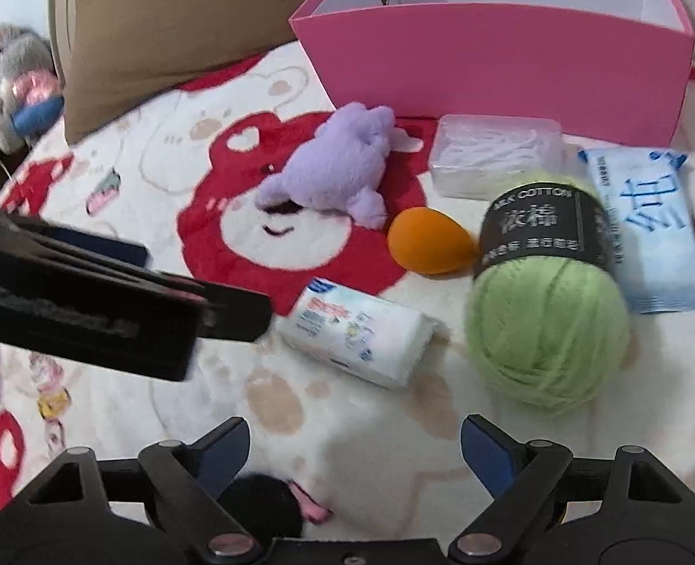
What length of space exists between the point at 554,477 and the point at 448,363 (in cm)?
15.6

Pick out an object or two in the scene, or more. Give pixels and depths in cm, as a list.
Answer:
- orange sponge egg [429, 241]: 25.1 cm
- small white wipes pack [358, 336]: 23.7 cm
- purple plush toy [336, 164]: 30.0 cm
- open pink box [505, 68]: 25.5 cm
- green yarn ball [547, 305]: 16.3 cm
- blue tissue pack [651, 232]: 20.4 cm

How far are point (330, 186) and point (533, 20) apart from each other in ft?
0.610

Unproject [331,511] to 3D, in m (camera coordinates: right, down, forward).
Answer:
(-0.009, 0.122, 0.201)

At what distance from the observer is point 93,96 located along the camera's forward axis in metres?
0.534

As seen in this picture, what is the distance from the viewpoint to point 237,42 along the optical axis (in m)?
0.474

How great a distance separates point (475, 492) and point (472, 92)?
10.78 inches

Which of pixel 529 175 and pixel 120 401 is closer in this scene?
pixel 529 175

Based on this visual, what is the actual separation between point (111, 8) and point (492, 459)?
76.8 cm

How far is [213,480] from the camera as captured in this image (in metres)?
0.102

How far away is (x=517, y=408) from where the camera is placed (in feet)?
0.653

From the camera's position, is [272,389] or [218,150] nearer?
[272,389]

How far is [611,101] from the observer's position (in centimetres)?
23.6

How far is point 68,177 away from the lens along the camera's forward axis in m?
0.575

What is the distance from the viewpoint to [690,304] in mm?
187

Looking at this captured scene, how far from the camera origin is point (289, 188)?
316 mm

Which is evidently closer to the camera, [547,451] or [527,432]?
[547,451]

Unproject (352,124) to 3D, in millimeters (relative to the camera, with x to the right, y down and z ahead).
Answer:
(4, -128, 322)
